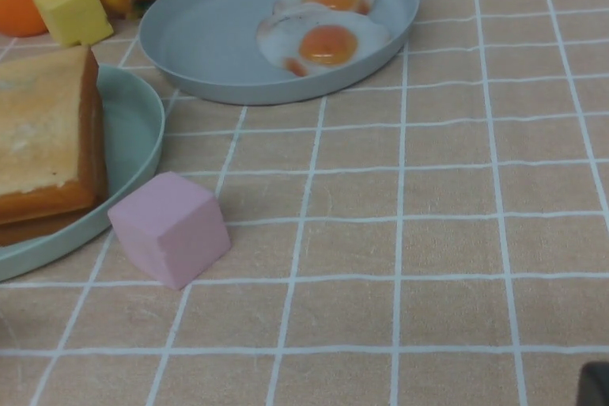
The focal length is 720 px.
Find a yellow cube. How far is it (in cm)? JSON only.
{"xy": [66, 2], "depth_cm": 49.1}
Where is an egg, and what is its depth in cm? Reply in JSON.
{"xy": [313, 38], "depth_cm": 46.4}
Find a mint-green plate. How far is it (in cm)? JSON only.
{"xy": [134, 108], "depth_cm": 43.5}
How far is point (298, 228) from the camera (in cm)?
35.2
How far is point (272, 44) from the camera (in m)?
0.468
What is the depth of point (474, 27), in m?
0.480
